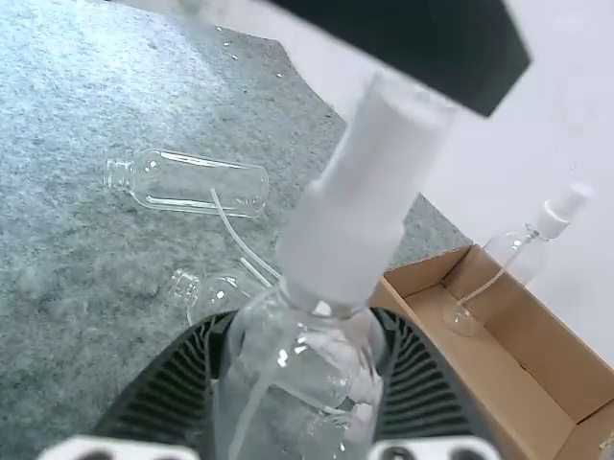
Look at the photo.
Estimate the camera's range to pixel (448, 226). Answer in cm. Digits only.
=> 51.0
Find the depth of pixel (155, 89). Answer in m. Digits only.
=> 0.440
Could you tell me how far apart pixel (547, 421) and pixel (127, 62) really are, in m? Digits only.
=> 0.507
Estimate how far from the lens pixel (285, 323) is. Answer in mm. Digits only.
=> 105
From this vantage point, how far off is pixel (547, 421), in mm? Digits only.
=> 325
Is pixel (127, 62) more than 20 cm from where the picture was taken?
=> yes
